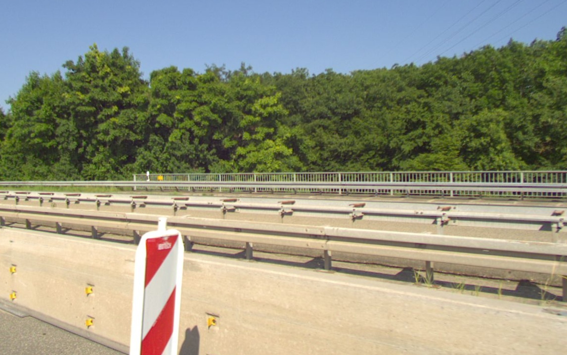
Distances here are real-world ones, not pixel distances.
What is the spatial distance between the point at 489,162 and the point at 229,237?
1212 inches

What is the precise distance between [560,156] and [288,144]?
17570 mm

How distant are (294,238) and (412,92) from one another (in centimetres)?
3863

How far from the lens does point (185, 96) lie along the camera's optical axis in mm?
33064

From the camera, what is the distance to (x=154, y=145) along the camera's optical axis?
3371 centimetres

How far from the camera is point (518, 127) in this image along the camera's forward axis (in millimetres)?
34752

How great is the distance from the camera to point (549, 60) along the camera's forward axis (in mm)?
38839

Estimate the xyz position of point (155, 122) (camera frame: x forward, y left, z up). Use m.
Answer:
(32.33, 8.59, 3.64)

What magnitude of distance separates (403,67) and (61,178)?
36277 millimetres

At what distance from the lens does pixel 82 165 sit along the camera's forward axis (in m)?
36.7

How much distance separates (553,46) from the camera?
3815cm

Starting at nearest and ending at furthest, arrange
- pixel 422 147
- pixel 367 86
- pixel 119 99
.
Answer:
1. pixel 119 99
2. pixel 422 147
3. pixel 367 86

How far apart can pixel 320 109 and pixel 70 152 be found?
22.5m

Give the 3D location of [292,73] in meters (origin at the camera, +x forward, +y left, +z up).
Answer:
(54.89, -0.84, 11.09)

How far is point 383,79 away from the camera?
48.0 metres

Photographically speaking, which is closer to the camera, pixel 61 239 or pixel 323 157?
pixel 61 239

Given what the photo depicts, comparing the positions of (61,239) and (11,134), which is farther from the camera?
(11,134)

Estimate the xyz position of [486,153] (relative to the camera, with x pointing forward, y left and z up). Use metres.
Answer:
(36.00, -13.51, 1.60)

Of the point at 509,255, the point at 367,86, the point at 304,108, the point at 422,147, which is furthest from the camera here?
the point at 367,86

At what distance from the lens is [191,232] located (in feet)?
25.5

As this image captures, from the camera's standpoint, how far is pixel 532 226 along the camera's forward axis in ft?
23.5

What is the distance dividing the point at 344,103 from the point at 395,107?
5.97 m

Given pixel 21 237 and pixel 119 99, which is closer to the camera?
pixel 21 237
